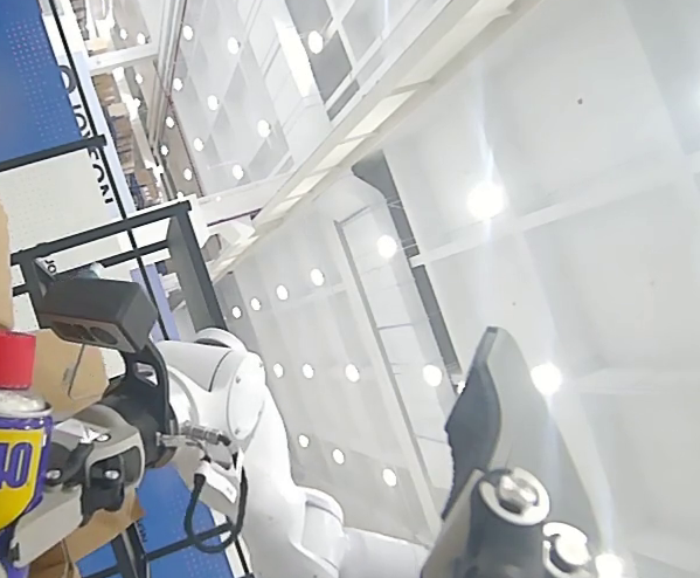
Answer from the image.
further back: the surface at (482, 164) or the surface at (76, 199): the surface at (482, 164)
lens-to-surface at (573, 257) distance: 5.54 m
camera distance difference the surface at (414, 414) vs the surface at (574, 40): 1.62 m
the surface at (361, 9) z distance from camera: 5.61 m
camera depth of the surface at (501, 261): 5.97 m
